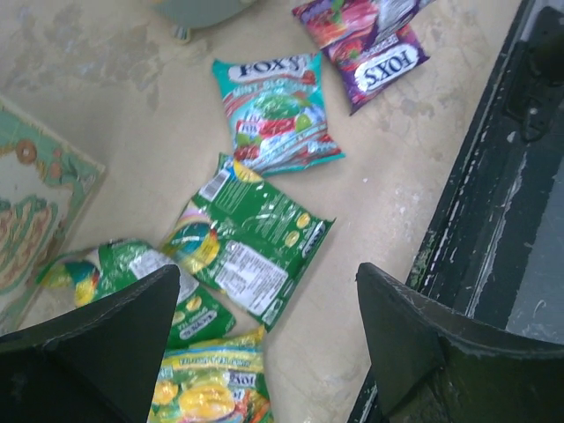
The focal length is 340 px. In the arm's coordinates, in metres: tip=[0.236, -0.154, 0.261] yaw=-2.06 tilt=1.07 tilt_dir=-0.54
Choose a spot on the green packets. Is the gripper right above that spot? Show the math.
Green packets: at (252, 238)
Going straight down, the gripper lands at: (256, 286)
Gap right in the image ≈ -0.005 m
Gap up in the image ≈ 0.050 m
Image right, in the arm's axes = (cos(yaw), sin(yaw)) = (cos(-2.06), sin(-2.06)) = (-0.470, -0.883)
Image up, in the arm's axes = (-sin(yaw), cos(yaw)) = (0.883, -0.470)
Move = gap right × image right + gap up × image up = -0.005 × (-0.470, -0.883) + 0.050 × (0.883, -0.470) = (0.046, -0.019) m
Target = tip + move = (0.236, -0.154) + (0.046, -0.019) = (0.282, -0.173) m
Distance to move = √(0.046² + (-0.019)²) = 0.050 m
Lined up (within 0.02 m)? 0.050 ≥ 0.02, so no
